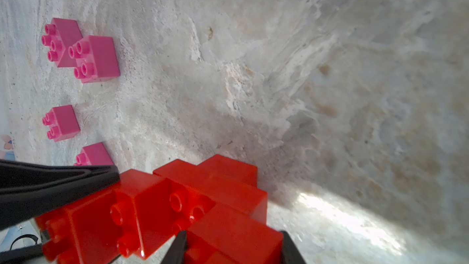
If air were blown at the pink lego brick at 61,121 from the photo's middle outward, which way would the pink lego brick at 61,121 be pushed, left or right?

left

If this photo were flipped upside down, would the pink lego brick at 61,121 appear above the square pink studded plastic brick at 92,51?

yes

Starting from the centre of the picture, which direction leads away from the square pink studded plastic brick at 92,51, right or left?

right

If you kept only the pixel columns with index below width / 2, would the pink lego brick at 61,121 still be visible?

yes

